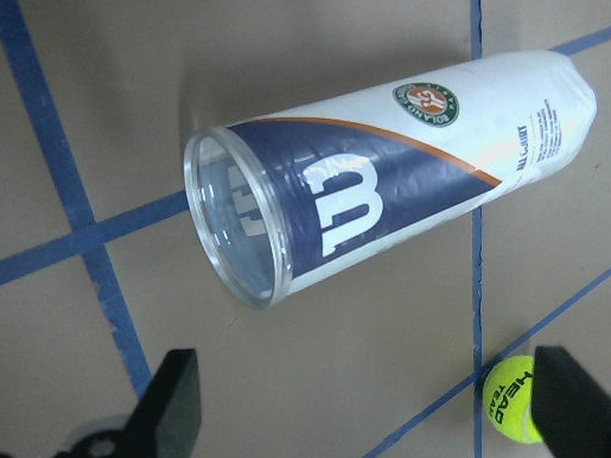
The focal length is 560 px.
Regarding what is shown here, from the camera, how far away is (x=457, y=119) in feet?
0.78

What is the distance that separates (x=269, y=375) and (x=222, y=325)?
0.05m

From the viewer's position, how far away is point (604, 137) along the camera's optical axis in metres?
0.44

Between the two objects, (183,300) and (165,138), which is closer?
(165,138)

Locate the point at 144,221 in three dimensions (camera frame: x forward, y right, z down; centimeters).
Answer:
(24.2, -6.9, -0.3)

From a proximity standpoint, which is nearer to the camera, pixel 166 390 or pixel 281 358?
pixel 166 390

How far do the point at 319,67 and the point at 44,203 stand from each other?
13.7 centimetres

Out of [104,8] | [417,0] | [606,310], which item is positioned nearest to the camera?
[104,8]

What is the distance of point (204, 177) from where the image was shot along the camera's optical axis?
0.23m

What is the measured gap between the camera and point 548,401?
131mm

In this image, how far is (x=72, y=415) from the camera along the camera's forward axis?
251 mm

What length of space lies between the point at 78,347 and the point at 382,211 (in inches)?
5.61

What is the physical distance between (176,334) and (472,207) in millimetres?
154

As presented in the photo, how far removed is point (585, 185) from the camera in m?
0.45

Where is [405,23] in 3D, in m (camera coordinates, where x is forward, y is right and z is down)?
(0.289, 0.052, -0.108)

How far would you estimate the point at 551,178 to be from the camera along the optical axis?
41.7 cm

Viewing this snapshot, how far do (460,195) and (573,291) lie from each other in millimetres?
318

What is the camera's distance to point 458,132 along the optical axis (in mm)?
236

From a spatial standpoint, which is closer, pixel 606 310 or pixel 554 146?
pixel 554 146

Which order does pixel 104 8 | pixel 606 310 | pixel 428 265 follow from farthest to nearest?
1. pixel 606 310
2. pixel 428 265
3. pixel 104 8

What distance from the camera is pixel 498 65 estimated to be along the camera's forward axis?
0.27 meters

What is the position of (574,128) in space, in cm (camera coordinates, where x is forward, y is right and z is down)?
(27.9, 13.8, -5.1)

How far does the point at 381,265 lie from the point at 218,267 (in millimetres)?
127
